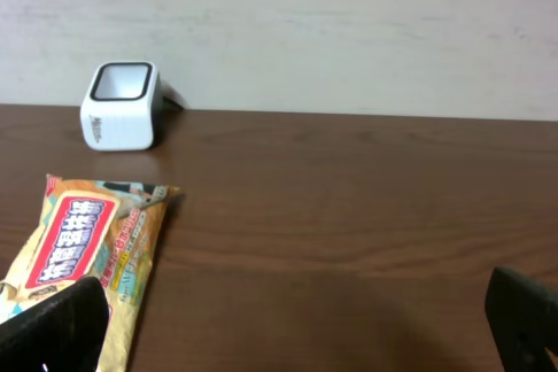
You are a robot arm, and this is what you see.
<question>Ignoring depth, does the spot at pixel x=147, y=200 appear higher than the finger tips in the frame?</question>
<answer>yep</answer>
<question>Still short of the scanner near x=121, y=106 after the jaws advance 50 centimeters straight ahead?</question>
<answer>nope</answer>
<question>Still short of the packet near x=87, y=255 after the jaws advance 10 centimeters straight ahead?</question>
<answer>yep</answer>
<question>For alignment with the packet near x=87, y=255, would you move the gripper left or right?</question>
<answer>left</answer>
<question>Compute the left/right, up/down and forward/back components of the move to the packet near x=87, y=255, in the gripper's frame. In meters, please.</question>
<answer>left 0.146 / down 0.093 / forward 0.144</answer>
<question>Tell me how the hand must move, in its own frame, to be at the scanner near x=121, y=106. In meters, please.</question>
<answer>left 0.212 / down 0.045 / forward 0.382</answer>
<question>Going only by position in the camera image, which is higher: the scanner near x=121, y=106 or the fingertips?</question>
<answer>the scanner near x=121, y=106</answer>
